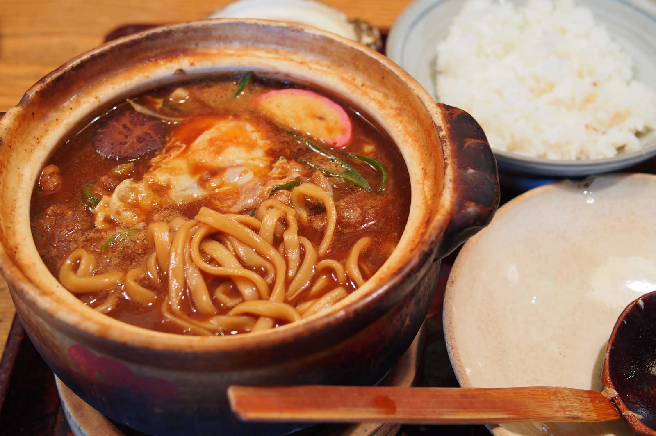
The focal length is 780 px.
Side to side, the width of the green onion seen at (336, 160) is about 0.8 cm.
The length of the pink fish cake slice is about 4.9 cm.
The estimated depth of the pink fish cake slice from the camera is 38.7 cm.
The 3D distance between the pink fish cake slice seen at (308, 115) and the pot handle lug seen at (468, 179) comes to 10.8 cm.
